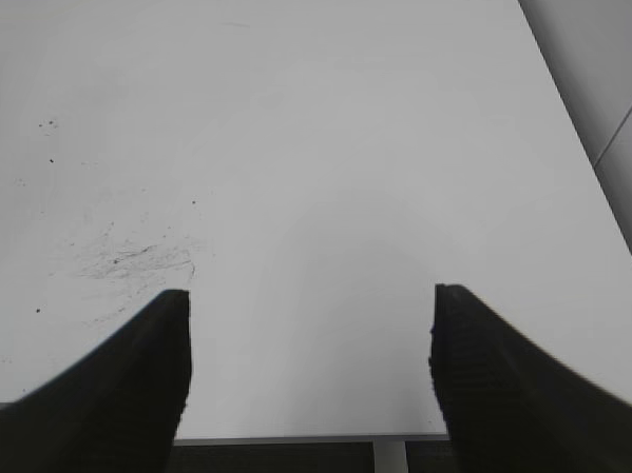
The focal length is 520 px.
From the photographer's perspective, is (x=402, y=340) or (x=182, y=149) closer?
(x=402, y=340)

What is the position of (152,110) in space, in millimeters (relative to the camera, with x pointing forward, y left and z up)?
(496, 157, 122)

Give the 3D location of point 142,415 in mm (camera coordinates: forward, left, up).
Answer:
(91, 30, -31)

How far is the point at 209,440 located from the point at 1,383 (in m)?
0.14

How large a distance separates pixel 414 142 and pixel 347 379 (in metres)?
0.23

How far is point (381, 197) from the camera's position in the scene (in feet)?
1.43

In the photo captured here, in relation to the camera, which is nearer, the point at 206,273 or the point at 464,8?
the point at 206,273

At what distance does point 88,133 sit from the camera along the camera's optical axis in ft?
1.57

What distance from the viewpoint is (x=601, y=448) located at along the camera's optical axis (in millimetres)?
63

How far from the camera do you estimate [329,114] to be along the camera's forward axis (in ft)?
1.62

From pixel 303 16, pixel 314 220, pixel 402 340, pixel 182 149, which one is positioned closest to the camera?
pixel 402 340

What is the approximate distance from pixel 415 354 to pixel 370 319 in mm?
38

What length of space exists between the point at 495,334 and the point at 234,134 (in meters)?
0.41

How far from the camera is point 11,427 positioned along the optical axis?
0.228 ft

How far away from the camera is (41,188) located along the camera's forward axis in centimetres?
44.1

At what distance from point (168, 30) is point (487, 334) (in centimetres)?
56.7

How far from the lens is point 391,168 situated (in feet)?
1.50

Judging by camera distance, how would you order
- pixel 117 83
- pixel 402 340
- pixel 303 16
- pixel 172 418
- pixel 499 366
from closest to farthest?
pixel 499 366 < pixel 172 418 < pixel 402 340 < pixel 117 83 < pixel 303 16

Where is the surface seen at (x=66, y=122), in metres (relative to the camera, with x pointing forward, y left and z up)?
(0.486, 0.233, 0.107)

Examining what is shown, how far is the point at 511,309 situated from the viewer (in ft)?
1.25

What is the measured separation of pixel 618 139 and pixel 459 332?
0.45 m

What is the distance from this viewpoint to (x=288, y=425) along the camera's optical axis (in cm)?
33.3

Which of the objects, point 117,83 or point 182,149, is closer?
point 182,149
